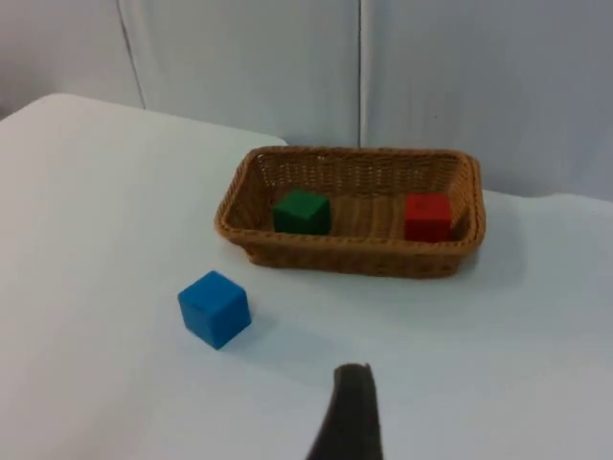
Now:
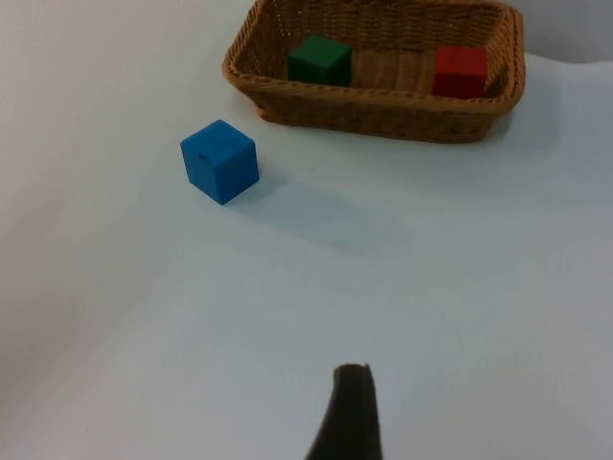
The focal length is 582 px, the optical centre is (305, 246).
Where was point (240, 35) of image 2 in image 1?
[230, 192]
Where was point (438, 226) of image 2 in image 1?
[419, 361]
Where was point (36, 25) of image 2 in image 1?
[43, 184]
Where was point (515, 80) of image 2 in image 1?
[477, 223]
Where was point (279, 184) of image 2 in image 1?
[269, 326]
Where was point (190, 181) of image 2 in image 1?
[187, 329]
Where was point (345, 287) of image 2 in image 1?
hidden
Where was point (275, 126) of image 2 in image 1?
[264, 270]
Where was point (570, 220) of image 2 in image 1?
[541, 350]
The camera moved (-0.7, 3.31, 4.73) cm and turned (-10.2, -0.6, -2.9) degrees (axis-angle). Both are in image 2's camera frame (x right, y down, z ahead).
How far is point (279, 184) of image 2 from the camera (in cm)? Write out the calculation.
Same point in image 1: (269, 326)
Lens distortion: small
Corrected for the turn = (269, 326) rotated by (10.2, 0.6, 2.9) degrees = (274, 220)
Disparity in y = 220 - 184 = 36 px
Pixels from centre = 220 - 246 = -26 px
Depth = (focal length × move down - pixels from centre × move ahead) / disparity = (582 × 3.31 - (-26) × 4.73) / 36 = (1926.42 - (-122.98)) / 36 = 2049.4 / 36 = 56.9 cm
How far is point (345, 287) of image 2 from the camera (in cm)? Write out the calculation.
Same point in image 1: hidden, so can't triangulate
Estimated depth ≈ 48.4 cm
